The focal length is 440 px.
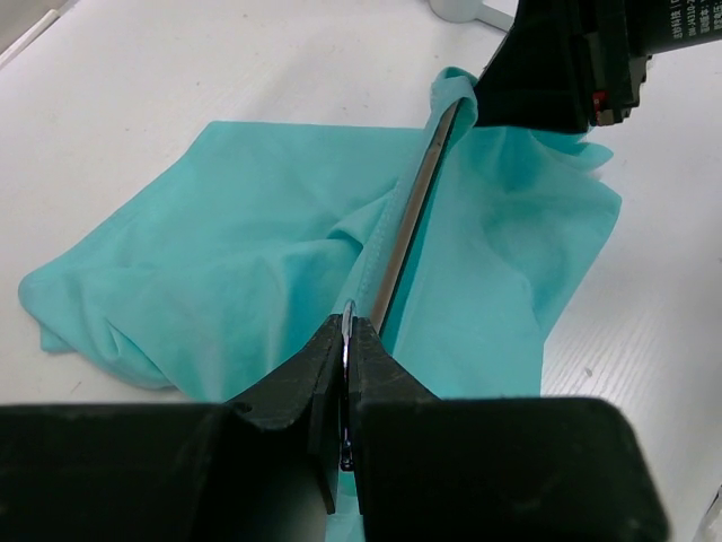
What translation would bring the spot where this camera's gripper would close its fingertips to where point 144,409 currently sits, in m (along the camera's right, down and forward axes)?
(-0.011, -0.006, -0.116)

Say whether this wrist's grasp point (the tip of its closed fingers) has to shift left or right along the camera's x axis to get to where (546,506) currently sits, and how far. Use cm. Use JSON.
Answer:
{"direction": "right", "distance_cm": 1.8}

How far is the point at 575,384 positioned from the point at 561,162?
0.573 feet

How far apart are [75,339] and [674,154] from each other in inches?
20.55

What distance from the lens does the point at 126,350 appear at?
312mm

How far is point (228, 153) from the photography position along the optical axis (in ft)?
1.26

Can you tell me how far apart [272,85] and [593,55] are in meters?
0.29

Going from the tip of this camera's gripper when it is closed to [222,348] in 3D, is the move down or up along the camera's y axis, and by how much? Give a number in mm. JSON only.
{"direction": "down", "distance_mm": 35}

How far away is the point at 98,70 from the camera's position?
415 millimetres

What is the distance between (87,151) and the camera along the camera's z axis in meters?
0.39

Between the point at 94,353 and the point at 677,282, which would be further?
the point at 677,282

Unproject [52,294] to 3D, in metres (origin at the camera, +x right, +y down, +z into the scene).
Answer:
(-0.247, 0.013, 0.346)

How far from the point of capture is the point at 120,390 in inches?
13.21

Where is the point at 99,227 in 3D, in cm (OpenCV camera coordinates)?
(-22.3, -4.2, 37.0)

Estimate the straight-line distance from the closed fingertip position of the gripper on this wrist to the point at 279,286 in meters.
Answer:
0.17

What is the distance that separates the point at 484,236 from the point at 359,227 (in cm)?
9.8

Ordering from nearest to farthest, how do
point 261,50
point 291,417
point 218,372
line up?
point 291,417 < point 218,372 < point 261,50

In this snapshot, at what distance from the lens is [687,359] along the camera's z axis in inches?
13.30

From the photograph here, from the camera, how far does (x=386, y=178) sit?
0.37 meters

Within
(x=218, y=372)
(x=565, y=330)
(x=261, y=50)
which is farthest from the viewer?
(x=261, y=50)

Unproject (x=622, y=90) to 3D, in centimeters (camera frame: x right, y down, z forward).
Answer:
(11.7, -8.4, 19.8)

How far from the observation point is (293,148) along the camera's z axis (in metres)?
0.39

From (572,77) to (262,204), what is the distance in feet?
0.81

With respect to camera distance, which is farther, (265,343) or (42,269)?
(42,269)

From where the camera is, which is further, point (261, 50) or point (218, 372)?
point (261, 50)

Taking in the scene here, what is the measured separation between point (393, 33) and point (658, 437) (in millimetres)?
413

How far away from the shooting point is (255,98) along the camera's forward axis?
1.323ft
